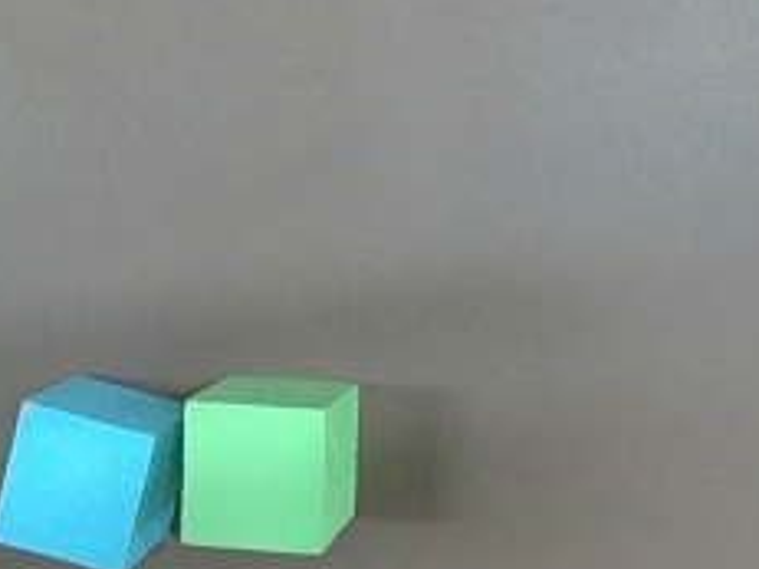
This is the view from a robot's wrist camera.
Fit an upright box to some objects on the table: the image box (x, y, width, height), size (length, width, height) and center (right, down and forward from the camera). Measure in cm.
- green cube: [181, 375, 177, 181]; [6.7, 6.6, 6.2]; [-4.1, 7.2, 56.4] cm

